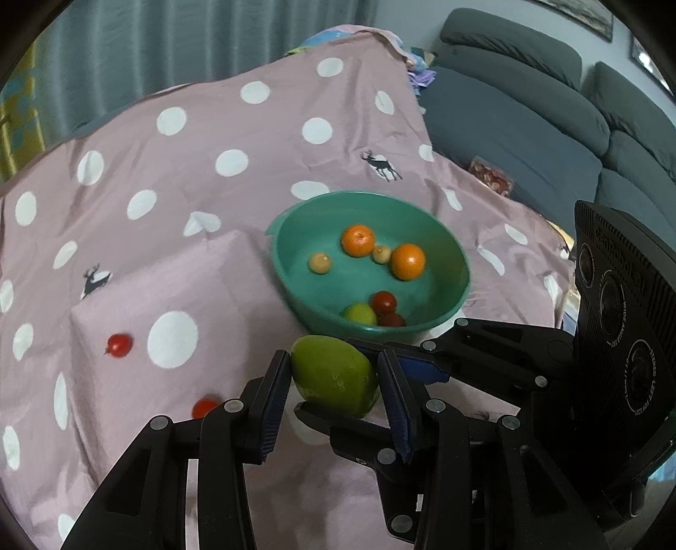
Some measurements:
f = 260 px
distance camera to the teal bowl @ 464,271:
25.2 centimeters.
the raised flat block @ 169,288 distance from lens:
27.6 centimeters.
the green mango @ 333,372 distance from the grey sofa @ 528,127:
86.0 centimeters.
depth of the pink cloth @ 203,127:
42.3 centimeters.
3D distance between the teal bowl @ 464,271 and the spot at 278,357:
22.0 centimeters.
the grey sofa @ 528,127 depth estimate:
49.8 centimeters.
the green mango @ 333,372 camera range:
10.8 centimeters.
